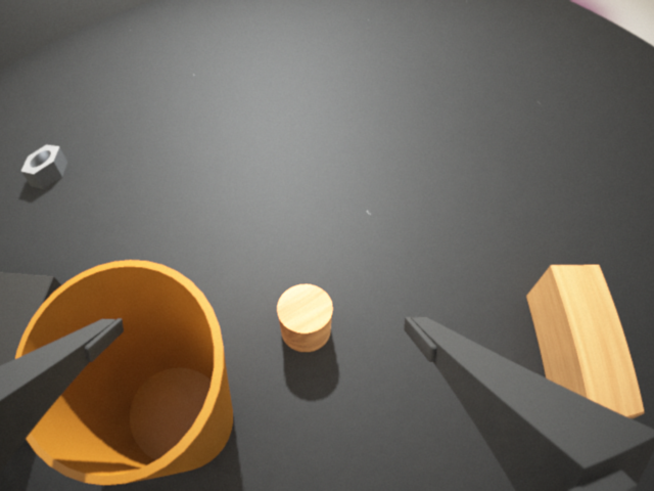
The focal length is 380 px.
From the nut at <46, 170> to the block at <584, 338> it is 16.4 in.
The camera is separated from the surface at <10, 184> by 11.3 in.
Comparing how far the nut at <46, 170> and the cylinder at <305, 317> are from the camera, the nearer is the cylinder.
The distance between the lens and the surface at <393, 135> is 12.7 in.
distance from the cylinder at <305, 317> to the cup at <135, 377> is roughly 3.8 in
